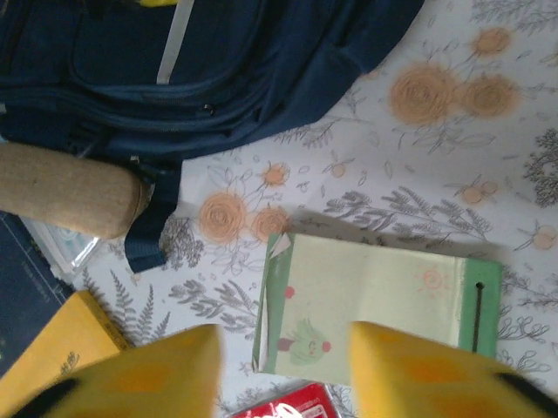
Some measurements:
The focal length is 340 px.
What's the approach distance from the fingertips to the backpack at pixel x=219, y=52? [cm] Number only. 17
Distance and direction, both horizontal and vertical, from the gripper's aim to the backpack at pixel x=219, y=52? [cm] left 4 / up 7
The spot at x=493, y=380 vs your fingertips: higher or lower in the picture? lower
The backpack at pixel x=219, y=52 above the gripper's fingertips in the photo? yes
